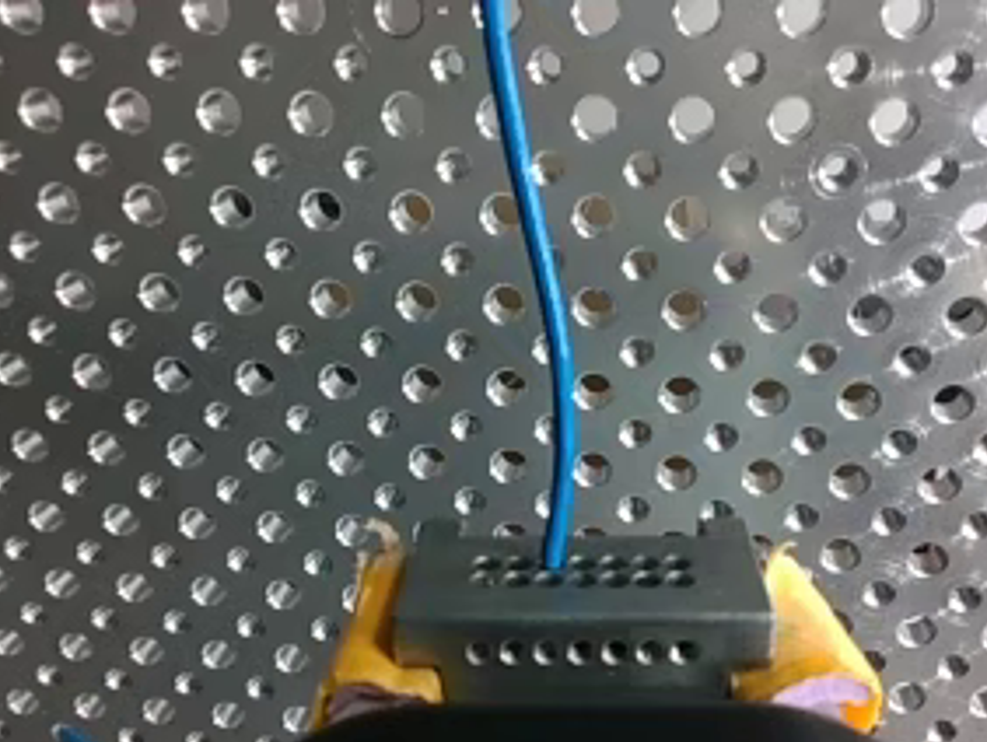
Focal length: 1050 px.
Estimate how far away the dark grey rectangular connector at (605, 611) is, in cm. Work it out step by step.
True size ≈ 4.0 cm
Edges: (396, 614), (767, 609)
Size in the image = sqrt((767 - 396)^2 + (614 - 609)^2) = 371 px
Depth = focal length * true size / size in the image = 1050 * 4.0 / 371 = 11.3 cm
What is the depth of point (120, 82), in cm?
22.5
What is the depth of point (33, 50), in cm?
22.3
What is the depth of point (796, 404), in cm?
24.0
